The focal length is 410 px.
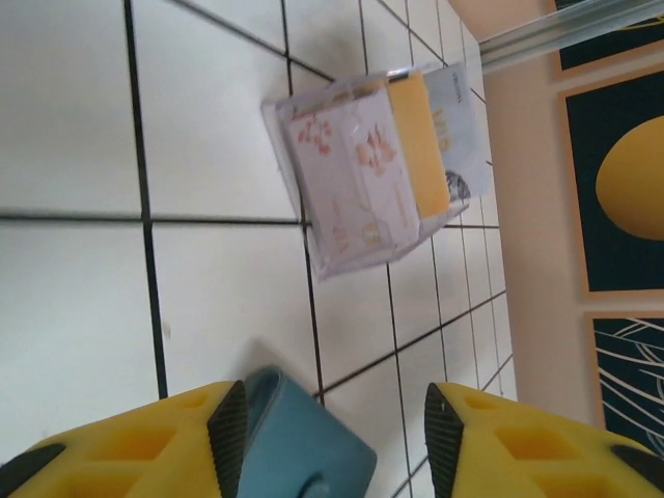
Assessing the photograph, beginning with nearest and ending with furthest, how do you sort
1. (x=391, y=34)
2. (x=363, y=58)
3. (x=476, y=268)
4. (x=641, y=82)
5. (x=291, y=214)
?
(x=291, y=214) < (x=363, y=58) < (x=391, y=34) < (x=476, y=268) < (x=641, y=82)

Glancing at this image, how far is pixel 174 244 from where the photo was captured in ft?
0.56

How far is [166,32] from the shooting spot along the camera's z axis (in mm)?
175

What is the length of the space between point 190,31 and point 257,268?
11.4 centimetres

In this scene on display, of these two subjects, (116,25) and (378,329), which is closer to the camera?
(116,25)

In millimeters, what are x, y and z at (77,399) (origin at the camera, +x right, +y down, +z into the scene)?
(-83, 49, 134)

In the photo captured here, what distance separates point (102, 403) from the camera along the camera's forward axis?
14.0 cm

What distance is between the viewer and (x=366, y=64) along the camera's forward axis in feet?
1.07

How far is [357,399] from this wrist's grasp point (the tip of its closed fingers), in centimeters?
18.9

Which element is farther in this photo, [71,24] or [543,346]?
[543,346]

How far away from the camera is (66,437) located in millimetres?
66

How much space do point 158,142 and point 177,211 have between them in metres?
0.03

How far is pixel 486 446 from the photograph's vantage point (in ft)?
0.20

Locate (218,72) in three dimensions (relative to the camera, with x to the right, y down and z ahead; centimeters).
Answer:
(-5.4, -8.7, 19.8)

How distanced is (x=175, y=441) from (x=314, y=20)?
27.7cm

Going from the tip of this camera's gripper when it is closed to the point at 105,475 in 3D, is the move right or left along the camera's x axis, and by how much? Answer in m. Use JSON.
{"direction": "left", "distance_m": 0.033}

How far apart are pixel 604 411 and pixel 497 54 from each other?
59.3cm

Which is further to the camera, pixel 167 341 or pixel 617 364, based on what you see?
pixel 617 364

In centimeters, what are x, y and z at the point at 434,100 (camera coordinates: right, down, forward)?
(6.7, -9.7, 26.2)

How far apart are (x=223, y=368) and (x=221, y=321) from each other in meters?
0.02

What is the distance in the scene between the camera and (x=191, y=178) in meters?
0.18

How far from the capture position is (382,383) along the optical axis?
0.30 meters

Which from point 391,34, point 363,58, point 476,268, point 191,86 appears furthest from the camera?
point 476,268

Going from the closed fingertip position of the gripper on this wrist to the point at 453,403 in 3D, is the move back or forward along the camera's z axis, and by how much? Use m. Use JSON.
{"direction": "back", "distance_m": 0.017}

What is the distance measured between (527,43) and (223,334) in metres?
0.70

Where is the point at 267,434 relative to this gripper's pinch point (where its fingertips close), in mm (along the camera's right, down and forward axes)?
(-28, 43, 78)

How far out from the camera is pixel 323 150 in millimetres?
227
